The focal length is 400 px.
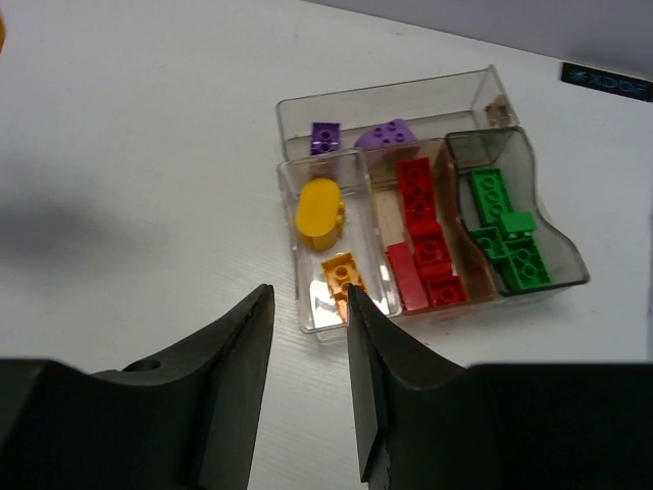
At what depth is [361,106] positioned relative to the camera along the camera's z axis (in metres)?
0.428

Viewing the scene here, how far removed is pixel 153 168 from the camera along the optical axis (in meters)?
0.447

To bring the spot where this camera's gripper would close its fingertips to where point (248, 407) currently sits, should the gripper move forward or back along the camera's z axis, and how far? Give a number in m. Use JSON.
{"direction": "back", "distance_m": 0.047}

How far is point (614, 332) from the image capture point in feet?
1.196

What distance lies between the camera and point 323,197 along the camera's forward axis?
15.16 inches

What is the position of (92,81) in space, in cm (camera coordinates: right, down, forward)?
(-29.7, -21.5, 50.0)

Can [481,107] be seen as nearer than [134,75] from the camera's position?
Yes

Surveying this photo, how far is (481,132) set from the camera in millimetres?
374

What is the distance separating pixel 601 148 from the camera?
0.442 meters

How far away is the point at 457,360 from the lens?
35.9 cm

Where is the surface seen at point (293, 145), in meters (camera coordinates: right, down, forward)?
(-0.038, -0.120, 0.454)

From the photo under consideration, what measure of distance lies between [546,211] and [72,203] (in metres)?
0.507

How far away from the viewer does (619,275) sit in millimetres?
386

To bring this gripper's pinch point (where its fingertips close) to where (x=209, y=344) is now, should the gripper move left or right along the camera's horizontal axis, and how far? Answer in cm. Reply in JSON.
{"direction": "left", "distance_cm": 2.0}

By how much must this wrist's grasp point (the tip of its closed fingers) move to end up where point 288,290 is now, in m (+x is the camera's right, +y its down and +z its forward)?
(-0.031, 0.022, 0.240)

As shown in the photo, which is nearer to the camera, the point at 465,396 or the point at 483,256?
the point at 465,396

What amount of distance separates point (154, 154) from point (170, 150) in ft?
0.062

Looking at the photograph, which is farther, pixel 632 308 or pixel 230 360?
pixel 632 308

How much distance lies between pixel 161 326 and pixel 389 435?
0.367 m

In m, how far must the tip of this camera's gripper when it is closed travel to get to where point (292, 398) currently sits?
0.232

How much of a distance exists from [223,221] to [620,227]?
0.410 m

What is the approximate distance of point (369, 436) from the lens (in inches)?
3.07

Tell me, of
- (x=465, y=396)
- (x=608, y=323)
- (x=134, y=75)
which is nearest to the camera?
(x=465, y=396)

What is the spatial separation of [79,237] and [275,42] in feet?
1.107

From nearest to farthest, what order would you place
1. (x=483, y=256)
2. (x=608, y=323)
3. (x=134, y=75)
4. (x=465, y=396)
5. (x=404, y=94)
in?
(x=465, y=396)
(x=483, y=256)
(x=608, y=323)
(x=404, y=94)
(x=134, y=75)

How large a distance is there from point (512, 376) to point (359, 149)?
351 millimetres

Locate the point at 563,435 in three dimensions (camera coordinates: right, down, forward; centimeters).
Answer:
(1.8, 1.4, 3.0)
